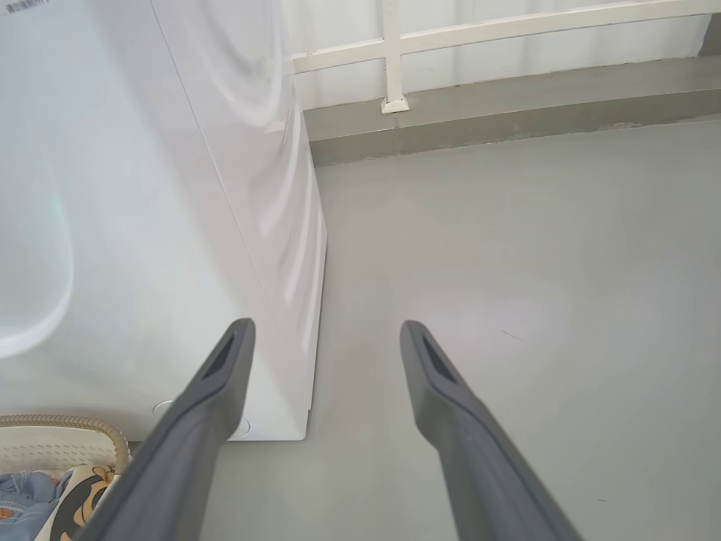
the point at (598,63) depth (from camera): 116.1 cm
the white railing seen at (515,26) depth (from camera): 98.2 cm
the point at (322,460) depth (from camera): 43.0 cm
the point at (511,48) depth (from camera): 114.0 cm
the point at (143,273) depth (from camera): 24.5 cm
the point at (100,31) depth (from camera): 15.5 cm
